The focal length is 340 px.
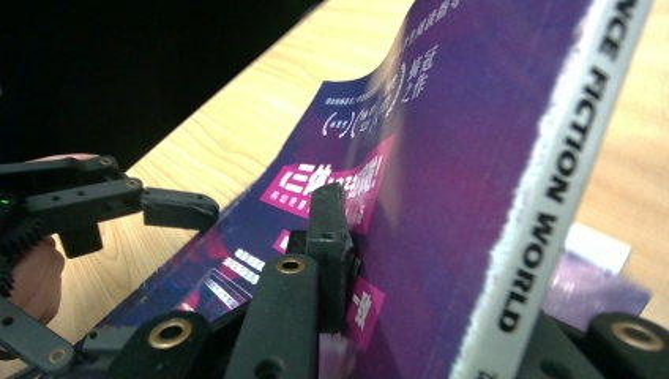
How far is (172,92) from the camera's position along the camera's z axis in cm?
122.7

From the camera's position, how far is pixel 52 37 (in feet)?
3.005

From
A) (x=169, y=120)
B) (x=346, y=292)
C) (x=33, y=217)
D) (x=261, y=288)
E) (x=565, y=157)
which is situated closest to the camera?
(x=565, y=157)

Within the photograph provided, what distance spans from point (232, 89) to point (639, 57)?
33.4 centimetres

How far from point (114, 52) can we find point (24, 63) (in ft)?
0.721

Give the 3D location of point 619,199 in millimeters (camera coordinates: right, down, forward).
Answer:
(139, 5, 166)

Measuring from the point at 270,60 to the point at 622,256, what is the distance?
341mm

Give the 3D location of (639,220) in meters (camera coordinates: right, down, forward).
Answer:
(0.141, 0.014, 0.157)

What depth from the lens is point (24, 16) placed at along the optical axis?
2.817ft

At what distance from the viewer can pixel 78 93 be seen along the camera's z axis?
100.9cm

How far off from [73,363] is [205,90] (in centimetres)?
134.3

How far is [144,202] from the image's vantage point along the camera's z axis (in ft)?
0.602

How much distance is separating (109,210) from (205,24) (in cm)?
124.1

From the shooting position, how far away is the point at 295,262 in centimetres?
7.6

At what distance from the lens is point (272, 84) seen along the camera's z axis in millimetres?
341

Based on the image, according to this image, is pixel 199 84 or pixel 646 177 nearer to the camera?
pixel 646 177

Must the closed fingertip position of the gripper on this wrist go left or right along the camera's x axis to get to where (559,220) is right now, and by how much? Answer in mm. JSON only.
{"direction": "right", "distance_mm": 19}

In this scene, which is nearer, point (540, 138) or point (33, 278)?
point (540, 138)

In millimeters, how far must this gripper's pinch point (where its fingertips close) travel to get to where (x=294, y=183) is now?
86

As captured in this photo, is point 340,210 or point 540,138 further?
point 340,210

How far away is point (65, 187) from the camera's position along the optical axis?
0.180 m

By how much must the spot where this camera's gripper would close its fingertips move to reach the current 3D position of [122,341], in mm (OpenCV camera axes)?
(-89, 51, 16)

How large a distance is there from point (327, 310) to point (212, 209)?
131 mm

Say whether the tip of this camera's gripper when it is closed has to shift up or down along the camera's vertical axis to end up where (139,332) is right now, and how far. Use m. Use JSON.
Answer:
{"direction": "down", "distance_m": 0.018}

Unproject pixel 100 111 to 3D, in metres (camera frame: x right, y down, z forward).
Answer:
(-0.734, -0.245, 1.070)

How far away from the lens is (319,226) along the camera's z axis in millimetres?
88

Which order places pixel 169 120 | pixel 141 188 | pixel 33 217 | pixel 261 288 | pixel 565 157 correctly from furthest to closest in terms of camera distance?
1. pixel 169 120
2. pixel 141 188
3. pixel 33 217
4. pixel 261 288
5. pixel 565 157
